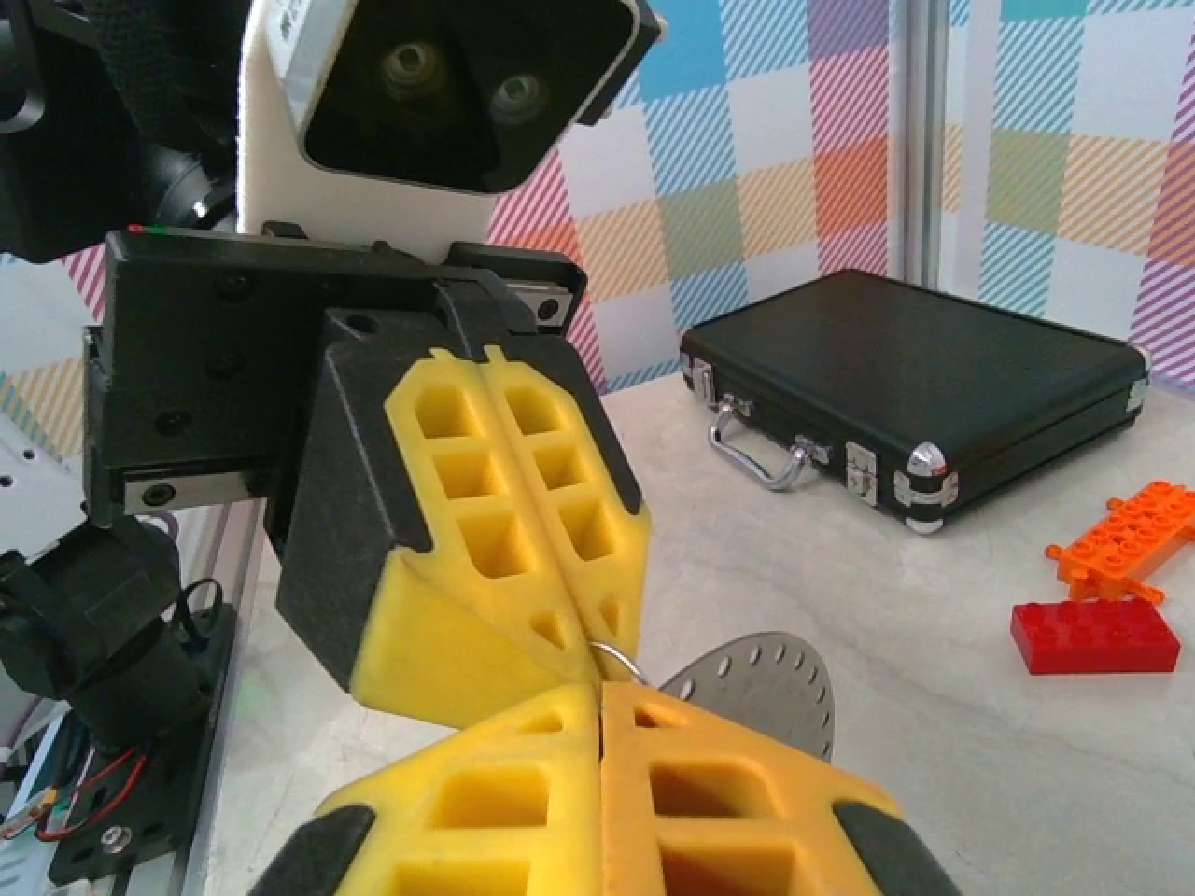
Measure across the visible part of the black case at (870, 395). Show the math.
Actual size ≈ 31.0 cm
Endpoints: (679, 345), (1071, 449)
Size in pixels = √((1071 − 679)² + (449 − 345)²) = 406 px
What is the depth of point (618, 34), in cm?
10.8
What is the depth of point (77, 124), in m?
0.186
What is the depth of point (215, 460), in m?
0.141
